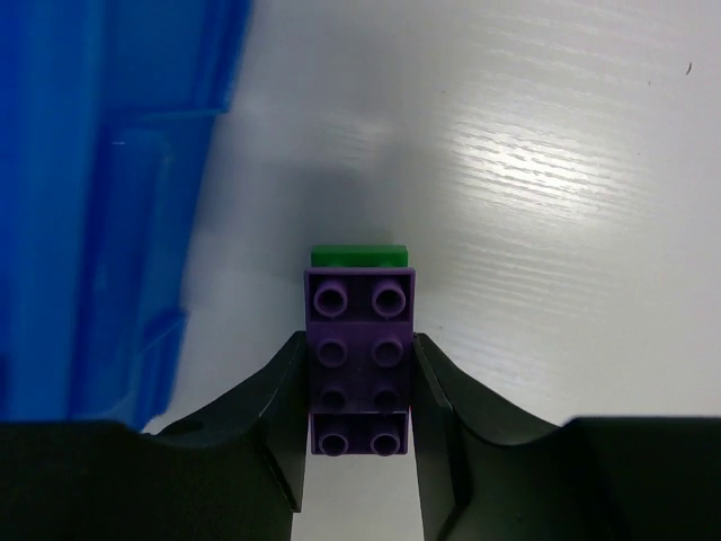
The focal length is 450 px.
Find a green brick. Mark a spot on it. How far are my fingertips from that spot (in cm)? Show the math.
Where the fingertips would meet: pixel (360, 340), depth: about 14.9 cm
Green brick: pixel (327, 254), depth: about 14.0 cm
Forward = object depth - fingertip depth = 14.0 - 14.9 = -0.9 cm
Right of the fingertips: about -1.0 cm
Down from the fingertips: about -2.8 cm
Straight-line distance = sqrt(forward^2 + right^2 + down^2) = sqrt((-0.9)^2 + (-1.0)^2 + (-2.8)^2) = 3.1 cm
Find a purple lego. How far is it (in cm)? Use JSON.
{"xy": [358, 309], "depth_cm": 12.9}
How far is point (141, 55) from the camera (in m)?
0.094
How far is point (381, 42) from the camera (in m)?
0.140
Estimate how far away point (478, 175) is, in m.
0.152
